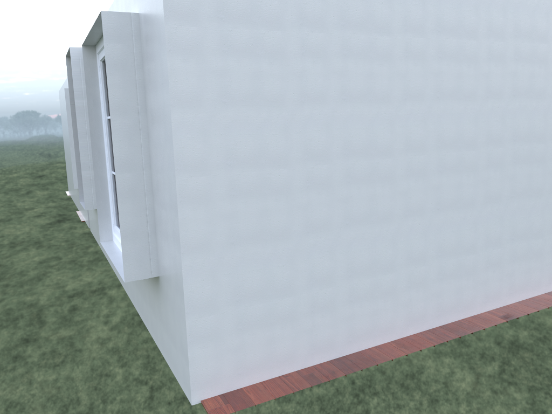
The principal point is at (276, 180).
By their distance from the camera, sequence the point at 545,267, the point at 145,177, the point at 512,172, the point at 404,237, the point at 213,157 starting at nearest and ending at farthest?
1. the point at 213,157
2. the point at 145,177
3. the point at 404,237
4. the point at 512,172
5. the point at 545,267

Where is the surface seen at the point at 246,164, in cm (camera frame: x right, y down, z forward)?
(-20, -11, 321)

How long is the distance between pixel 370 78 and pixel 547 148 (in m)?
2.22

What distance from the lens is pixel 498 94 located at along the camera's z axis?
425 centimetres

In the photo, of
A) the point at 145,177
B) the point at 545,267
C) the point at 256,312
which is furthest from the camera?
the point at 545,267

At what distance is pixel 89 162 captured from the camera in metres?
6.91

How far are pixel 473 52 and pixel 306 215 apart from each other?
207 cm

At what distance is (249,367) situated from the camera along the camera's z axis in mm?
3358

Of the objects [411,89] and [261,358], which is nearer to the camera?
[261,358]

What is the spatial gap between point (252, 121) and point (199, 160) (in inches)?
17.8

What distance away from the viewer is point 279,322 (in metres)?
3.43

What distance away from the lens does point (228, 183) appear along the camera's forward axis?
3162 mm

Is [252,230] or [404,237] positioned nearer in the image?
[252,230]

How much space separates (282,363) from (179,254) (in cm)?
115

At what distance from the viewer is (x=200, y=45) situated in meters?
2.99

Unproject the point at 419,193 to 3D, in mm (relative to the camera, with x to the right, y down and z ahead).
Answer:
(1178, 106, 3928)

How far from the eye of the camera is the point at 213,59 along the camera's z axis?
3.04 metres

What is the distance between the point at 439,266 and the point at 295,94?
6.59 ft

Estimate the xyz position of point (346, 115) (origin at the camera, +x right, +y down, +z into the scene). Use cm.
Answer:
(52, -48, 354)

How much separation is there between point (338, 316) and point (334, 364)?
35 cm

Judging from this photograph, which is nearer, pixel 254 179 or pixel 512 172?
pixel 254 179

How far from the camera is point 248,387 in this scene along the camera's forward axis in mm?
3339

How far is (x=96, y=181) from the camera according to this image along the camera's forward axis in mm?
4865
